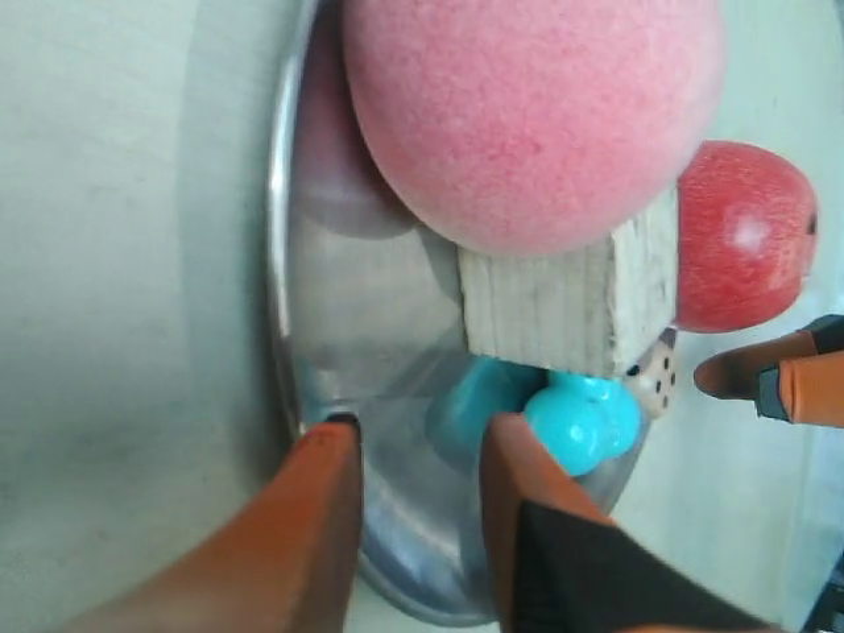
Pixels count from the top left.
Would the gripper still be short of the red ball seen at <748, 205> after advancing 100 mm in the direction it points? Return a boolean. true
Hey, is the pink ball seen at <525, 124> within 40 mm of your fingertips right now? Return a boolean. false
Give me the in-plane correction for aiming the gripper at the red ball seen at <748, 205>. Use a full sentence. In the plane at right angles to the fingers, the tool must move to align with the red ball seen at <748, 205> by 117 mm to the right and 17 mm up.
